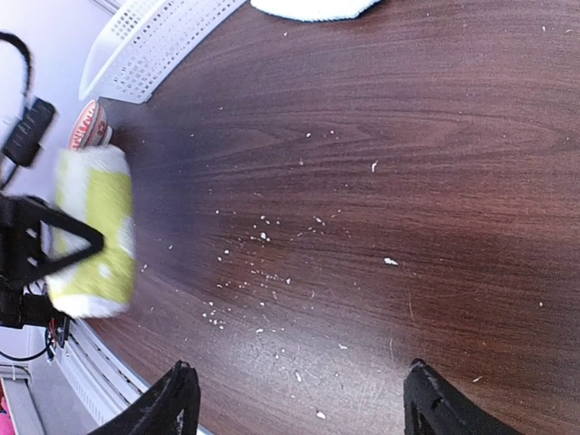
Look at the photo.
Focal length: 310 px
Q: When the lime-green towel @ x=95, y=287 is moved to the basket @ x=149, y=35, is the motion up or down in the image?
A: Up.
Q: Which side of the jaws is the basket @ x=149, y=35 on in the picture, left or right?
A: Left.
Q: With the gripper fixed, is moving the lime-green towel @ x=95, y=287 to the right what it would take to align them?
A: Yes.
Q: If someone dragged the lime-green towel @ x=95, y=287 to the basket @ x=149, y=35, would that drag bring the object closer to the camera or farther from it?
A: Farther.
